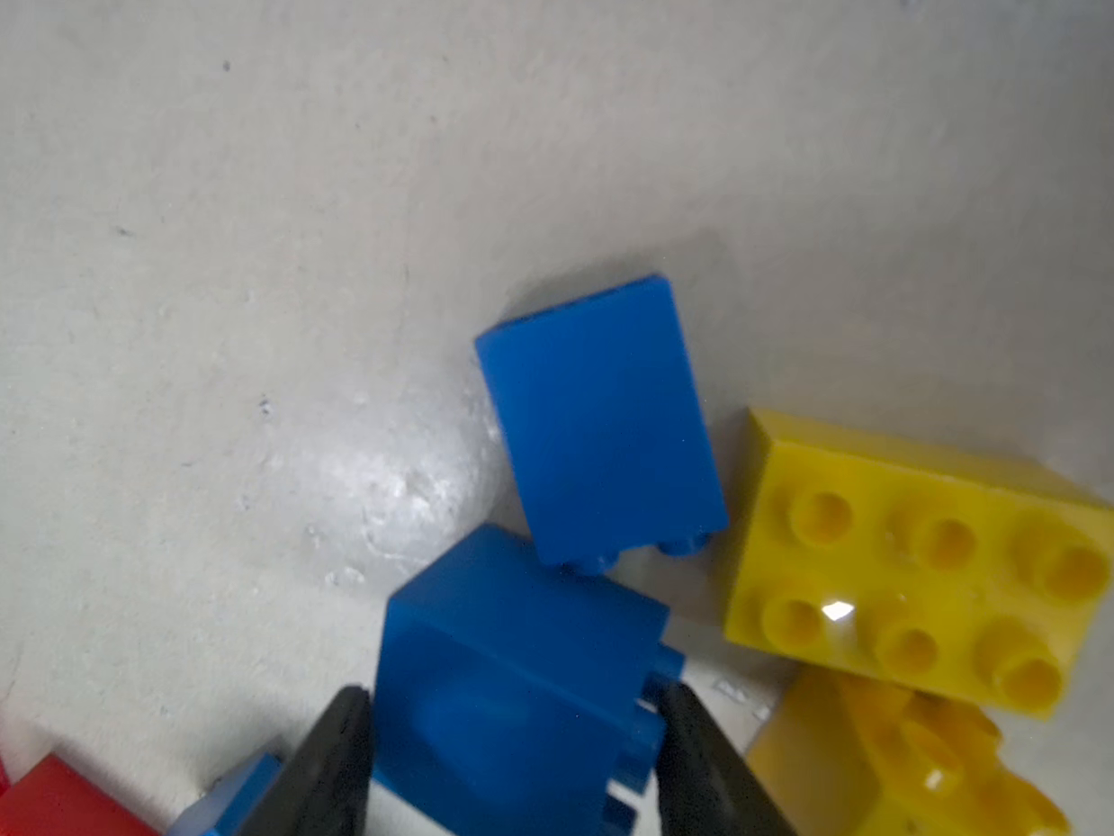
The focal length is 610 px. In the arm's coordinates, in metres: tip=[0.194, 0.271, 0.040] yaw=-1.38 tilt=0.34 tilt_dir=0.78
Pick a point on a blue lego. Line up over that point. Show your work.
Blue lego: pixel (504, 718)
Spot straight below the gripper: (509, 728)
Error right in the picture ≈ 0.000 m
Error up in the picture ≈ 0.007 m
Picture right, in the arm's axes = (cos(yaw), sin(yaw)) = (cos(-1.38), sin(-1.38)) = (0.190, -0.982)
Picture up, in the arm's axes = (-sin(yaw), cos(yaw)) = (0.982, 0.190)
Move = error right × picture right + error up × picture up = 0.000 × (0.190, -0.982) + 0.007 × (0.982, 0.190) = (0.007, 0.001) m
Target = tip + move = (0.194, 0.271) + (0.007, 0.001) = (0.201, 0.272) m
Length of the move = √(0.007² + 0.001²) = 0.007 m
Lined up already (within 0.02 m)? 0.007 < 0.02, so yes
